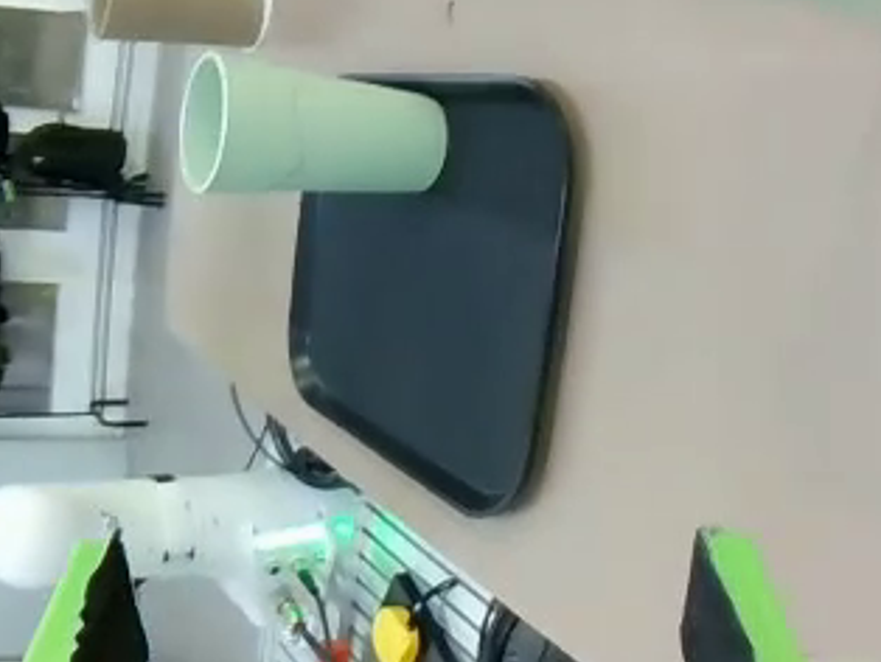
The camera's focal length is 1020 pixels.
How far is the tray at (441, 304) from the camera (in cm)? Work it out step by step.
Actual size ≈ 26.6 cm
Opposite edges: (407, 476), (457, 76)
Apparent size = √((457 - 407)² + (476 - 76)²) = 403 px
Depth = focal length × actual size / apparent size = 1020 × 26.6 / 403 = 67.3 cm
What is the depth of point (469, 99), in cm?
64.2
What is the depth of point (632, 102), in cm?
51.1
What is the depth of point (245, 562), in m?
1.060
